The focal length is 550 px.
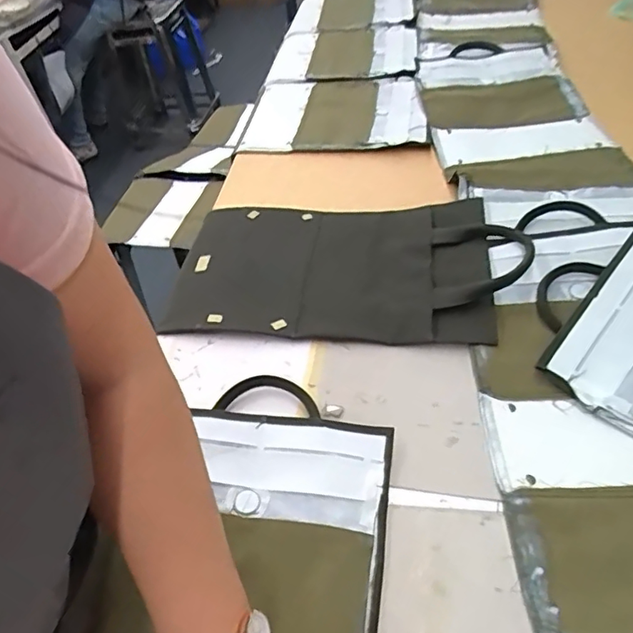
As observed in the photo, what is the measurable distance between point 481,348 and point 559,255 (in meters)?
0.160

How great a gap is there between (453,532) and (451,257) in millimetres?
325

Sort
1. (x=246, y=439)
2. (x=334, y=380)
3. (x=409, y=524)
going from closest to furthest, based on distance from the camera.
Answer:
1. (x=409, y=524)
2. (x=246, y=439)
3. (x=334, y=380)

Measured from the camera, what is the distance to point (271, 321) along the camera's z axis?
59.5 centimetres

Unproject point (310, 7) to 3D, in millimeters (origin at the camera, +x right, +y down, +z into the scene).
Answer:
(-17, -793, 1429)

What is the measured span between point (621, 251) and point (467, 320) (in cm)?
19.8

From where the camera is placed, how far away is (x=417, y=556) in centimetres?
42.1

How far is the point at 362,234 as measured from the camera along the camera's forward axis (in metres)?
0.704

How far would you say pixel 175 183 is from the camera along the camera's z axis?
4.348 ft

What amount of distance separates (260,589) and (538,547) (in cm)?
21.4

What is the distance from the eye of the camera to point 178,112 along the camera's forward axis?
2651mm

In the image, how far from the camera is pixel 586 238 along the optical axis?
24.60 inches

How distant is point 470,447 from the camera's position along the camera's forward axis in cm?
48.4

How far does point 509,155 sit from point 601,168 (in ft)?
0.445

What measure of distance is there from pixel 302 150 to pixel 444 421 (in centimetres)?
55.0

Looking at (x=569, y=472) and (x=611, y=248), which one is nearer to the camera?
(x=569, y=472)

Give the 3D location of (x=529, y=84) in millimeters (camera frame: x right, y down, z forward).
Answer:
(354, -385, 924)

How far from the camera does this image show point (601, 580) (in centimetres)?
39.3

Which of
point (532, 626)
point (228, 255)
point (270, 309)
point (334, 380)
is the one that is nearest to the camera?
point (532, 626)

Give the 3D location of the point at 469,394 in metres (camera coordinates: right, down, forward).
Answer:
(0.145, 0.074, 0.518)

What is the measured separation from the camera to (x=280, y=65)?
46.88 inches

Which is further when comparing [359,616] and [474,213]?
[474,213]
